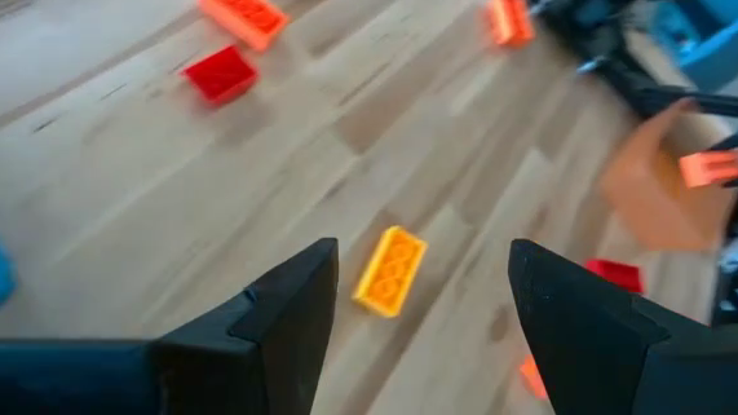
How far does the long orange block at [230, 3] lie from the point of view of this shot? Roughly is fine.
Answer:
around 14 inches
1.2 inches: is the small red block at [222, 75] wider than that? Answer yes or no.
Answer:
yes
